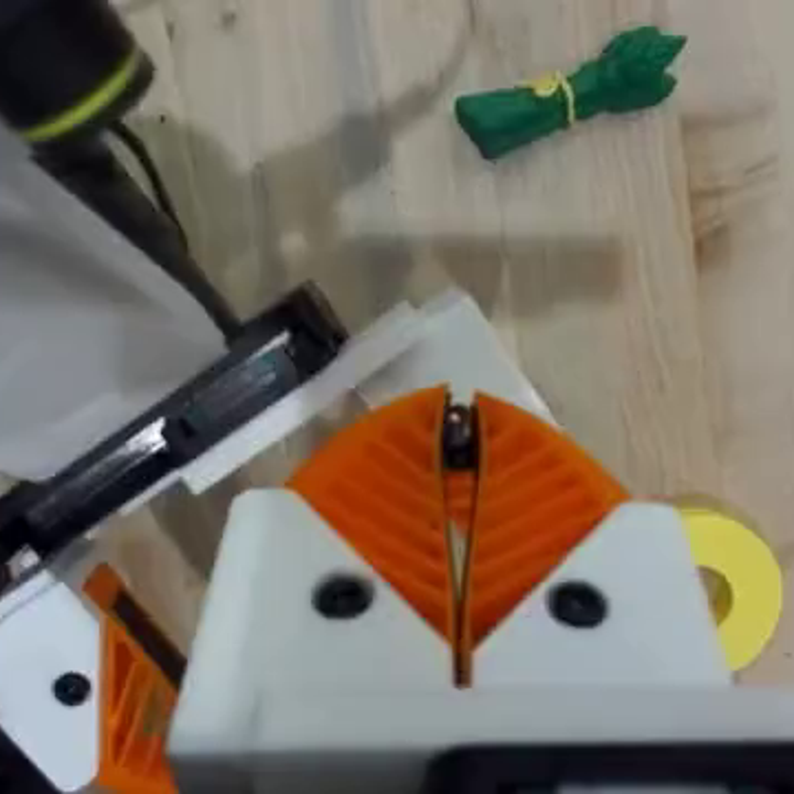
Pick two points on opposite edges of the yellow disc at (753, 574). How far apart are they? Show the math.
Physical size ≈ 3.0 cm
Endpoints: (718, 586), (777, 567)
Size in pixels = √((777 - 718)² + (586 - 567)²) = 62 px
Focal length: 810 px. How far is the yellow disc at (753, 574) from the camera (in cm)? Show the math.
Distance = focal length · physical size / size in pixels = 810 · 3.0 / 62 = 39.2 cm
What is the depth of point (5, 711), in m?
0.22
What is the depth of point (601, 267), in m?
0.39
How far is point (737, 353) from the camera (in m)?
0.40
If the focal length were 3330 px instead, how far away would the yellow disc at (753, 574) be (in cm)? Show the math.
Distance = focal length · physical size / size in pixels = 3330 · 3.0 / 62 = 161.1 cm
